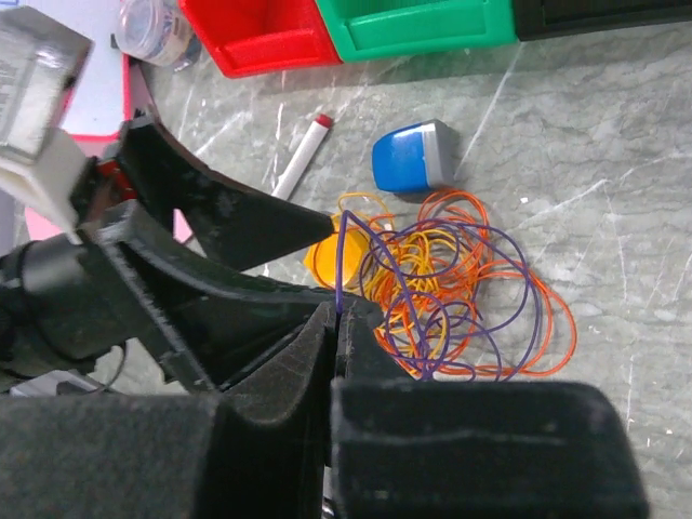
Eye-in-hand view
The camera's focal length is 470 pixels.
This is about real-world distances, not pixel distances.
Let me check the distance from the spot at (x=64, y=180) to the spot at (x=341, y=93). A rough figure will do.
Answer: I'd say 238 mm.
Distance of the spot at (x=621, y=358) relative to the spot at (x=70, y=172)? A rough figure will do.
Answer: I'd say 289 mm.
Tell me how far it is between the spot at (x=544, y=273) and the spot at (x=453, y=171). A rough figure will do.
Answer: Around 90 mm.
